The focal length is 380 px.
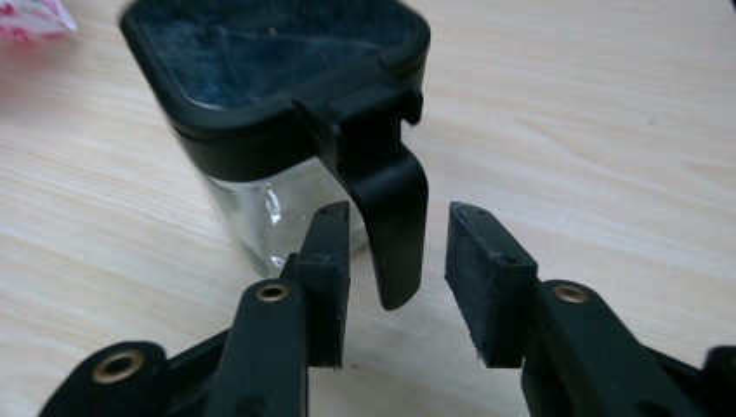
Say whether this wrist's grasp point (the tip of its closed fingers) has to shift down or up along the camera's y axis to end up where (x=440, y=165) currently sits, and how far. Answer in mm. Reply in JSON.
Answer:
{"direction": "up", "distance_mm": 28}

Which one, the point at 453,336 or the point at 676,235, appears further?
the point at 676,235

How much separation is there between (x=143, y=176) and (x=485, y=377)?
0.179 meters

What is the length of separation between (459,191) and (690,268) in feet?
0.331

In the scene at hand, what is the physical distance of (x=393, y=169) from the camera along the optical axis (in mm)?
91

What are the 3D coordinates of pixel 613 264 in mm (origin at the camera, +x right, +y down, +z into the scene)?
(105, 24, 159)

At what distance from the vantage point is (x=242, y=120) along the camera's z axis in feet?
0.302

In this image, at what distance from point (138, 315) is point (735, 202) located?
0.271 m

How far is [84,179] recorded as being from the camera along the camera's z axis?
0.185 m

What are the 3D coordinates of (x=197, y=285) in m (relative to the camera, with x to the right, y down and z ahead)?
(-0.069, 0.032, 0.153)

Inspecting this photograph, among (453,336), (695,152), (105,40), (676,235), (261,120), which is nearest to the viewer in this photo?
(261,120)

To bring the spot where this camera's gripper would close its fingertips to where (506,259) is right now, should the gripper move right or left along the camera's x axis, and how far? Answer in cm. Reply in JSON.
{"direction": "right", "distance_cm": 1.8}

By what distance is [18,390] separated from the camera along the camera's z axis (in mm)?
130

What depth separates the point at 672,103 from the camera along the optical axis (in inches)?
8.78

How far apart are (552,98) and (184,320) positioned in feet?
0.742

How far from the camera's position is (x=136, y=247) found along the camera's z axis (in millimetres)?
163

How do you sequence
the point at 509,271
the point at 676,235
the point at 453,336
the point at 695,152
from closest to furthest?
1. the point at 509,271
2. the point at 453,336
3. the point at 676,235
4. the point at 695,152

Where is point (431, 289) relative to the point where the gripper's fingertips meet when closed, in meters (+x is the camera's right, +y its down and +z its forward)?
(0.017, 0.026, 0.040)

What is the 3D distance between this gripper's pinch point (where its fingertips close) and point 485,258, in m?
0.039

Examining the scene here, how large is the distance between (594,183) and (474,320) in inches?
5.56

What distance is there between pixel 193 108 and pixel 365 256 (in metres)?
0.092

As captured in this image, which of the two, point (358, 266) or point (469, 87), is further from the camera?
point (469, 87)

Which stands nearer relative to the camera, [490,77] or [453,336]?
[453,336]

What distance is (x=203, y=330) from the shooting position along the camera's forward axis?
14.2 cm

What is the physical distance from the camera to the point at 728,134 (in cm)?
20.8

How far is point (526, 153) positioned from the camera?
0.198 m

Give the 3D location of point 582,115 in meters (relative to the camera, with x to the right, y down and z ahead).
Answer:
(0.124, -0.053, 0.216)
